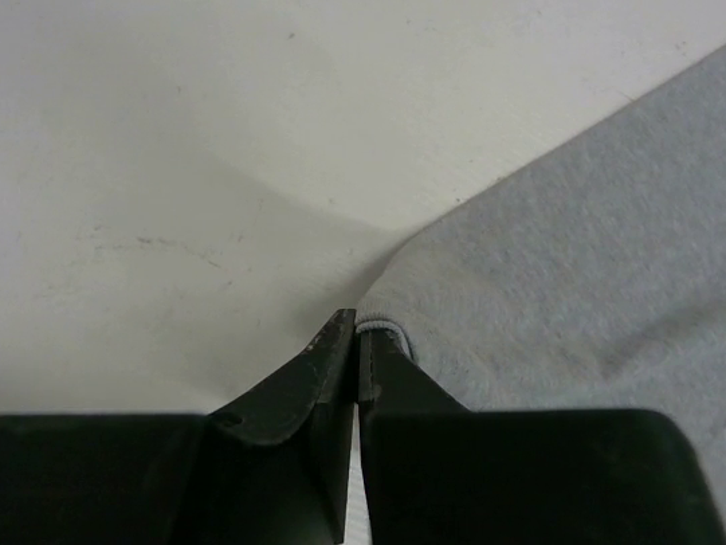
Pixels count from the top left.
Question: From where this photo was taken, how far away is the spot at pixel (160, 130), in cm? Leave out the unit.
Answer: 23.3

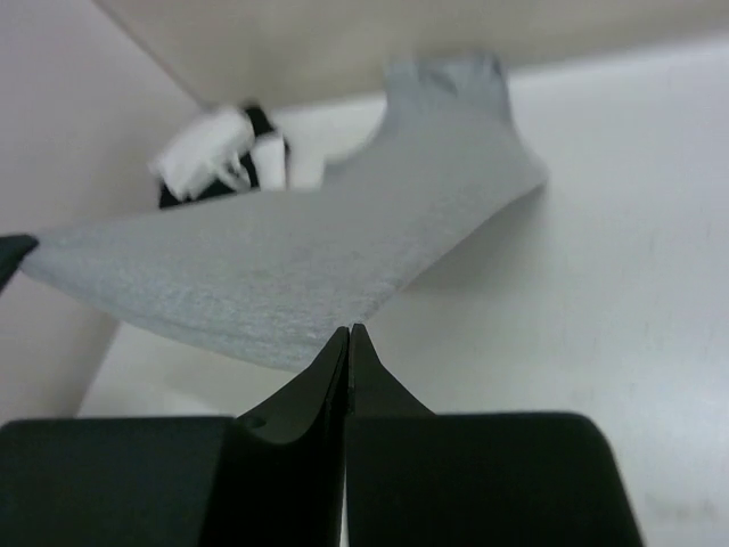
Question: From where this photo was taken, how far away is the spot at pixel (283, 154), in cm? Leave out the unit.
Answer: 70.1

